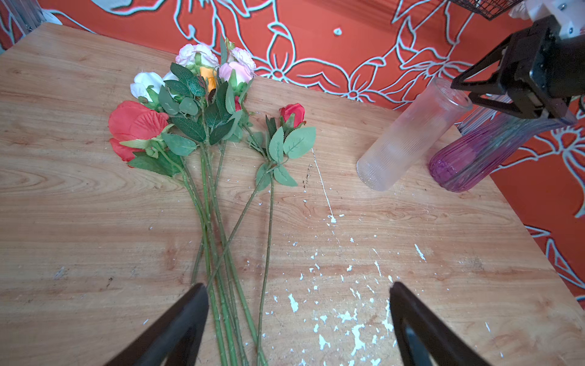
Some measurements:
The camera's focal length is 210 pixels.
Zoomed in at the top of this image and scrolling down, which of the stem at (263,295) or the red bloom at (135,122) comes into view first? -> the red bloom
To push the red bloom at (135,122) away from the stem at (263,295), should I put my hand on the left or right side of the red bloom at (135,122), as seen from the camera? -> right
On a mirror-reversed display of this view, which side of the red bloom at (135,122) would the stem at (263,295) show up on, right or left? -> left
